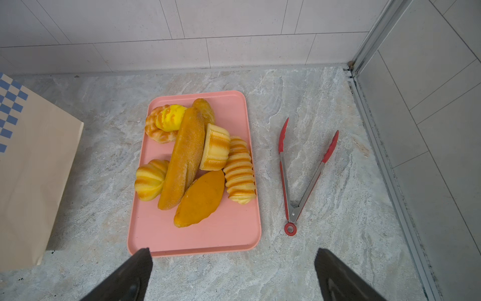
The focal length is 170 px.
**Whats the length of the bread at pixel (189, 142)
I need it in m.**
around 0.181 m

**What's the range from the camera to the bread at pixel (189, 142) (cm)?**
I'd estimate 31.1 cm.

